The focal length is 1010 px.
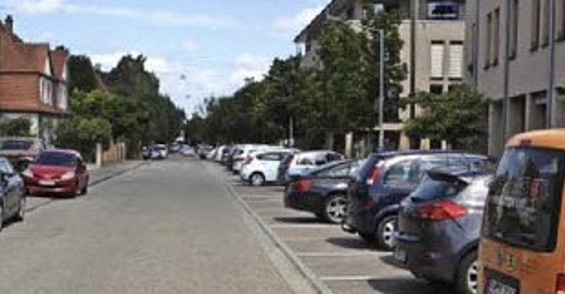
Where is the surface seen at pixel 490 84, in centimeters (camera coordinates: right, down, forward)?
(762, -226, 3725)

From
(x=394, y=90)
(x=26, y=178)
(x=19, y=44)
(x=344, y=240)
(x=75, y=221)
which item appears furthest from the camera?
(x=19, y=44)

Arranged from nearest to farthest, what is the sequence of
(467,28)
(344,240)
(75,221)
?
(344,240) < (75,221) < (467,28)

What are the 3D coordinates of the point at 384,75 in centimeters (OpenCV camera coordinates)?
(504, -350, 5001)

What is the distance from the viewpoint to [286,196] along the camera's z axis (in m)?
22.3

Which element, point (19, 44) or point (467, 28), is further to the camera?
point (19, 44)

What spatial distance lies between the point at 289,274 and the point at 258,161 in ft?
99.9

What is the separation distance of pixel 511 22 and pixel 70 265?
2386 cm

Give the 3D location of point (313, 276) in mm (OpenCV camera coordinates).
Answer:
(402, 1679, 12972)

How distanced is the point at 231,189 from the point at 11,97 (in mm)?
34081

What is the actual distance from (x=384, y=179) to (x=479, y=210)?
5.42 m

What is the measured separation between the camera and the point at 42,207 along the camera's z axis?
27460mm

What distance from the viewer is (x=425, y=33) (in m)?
65.8

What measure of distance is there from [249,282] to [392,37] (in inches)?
1479

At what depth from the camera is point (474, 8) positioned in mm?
41547

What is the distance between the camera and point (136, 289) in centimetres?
1154

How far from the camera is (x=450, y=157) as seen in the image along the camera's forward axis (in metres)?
15.7

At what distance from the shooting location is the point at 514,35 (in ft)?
111

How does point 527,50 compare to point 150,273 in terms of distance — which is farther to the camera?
point 527,50

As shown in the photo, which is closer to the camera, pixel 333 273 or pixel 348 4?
pixel 333 273

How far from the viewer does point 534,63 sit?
31.0 meters

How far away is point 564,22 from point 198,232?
14.2m

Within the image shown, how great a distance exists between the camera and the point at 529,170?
610 cm
